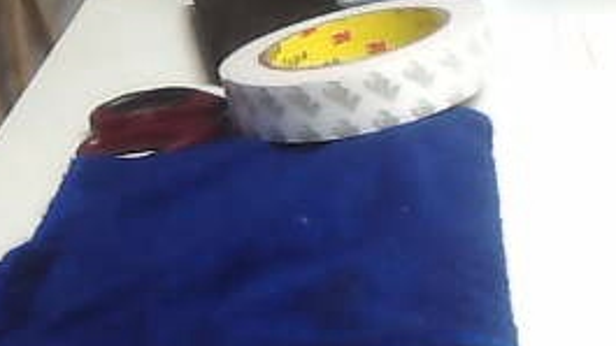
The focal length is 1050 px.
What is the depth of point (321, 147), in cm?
42.0
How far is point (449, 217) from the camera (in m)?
0.370
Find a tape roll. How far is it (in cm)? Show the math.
Pixel: (368, 68)
Opposite edges: (229, 103), (484, 39)
Span in pixels = √((484 - 229)² + (103 - 39)²) = 263 px
Physical span ≈ 11.1 cm
Depth = focal length × physical span / span in pixels = 1050 × 11.1 / 263 = 44.3 cm
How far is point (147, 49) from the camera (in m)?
0.577
